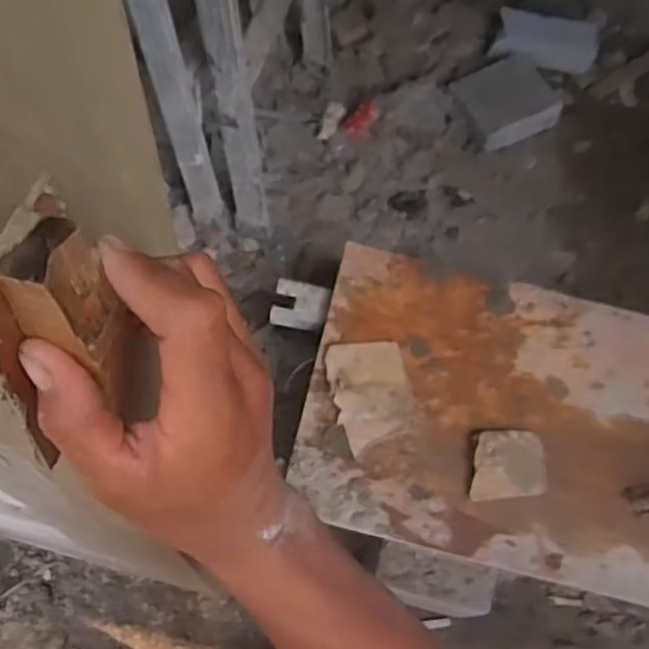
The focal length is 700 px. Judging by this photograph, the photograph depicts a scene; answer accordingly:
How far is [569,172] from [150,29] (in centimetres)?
111.4

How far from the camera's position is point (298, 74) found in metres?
1.966

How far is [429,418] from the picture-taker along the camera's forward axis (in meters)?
1.207

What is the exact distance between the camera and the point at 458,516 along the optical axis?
1172mm

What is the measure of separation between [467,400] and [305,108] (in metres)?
1.016

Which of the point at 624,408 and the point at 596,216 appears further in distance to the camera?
the point at 596,216

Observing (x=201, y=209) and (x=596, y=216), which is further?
(x=596, y=216)

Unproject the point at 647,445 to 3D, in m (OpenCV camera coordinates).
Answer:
(0.547, 0.211, 1.220)

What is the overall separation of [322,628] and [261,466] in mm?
83

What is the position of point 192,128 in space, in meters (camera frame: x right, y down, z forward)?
(-0.274, -0.396, 1.484)

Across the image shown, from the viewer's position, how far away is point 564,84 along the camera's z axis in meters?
1.981

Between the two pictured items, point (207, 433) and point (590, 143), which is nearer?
point (207, 433)

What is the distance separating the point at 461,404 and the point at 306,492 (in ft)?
1.035

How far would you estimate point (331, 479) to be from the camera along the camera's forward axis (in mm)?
1158

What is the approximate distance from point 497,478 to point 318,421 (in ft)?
1.019

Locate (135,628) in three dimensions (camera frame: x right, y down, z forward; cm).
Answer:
(-37.0, 59.6, 128.9)

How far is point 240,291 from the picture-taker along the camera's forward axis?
166.9cm

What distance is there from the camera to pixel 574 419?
1252mm

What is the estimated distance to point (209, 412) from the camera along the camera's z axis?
9.41 inches

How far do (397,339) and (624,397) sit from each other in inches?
16.80

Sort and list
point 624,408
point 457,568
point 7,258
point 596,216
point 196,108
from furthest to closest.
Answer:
point 596,216 > point 196,108 > point 624,408 > point 457,568 > point 7,258

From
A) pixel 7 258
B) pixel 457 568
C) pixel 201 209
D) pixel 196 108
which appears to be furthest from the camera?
pixel 201 209

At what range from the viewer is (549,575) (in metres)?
1.138
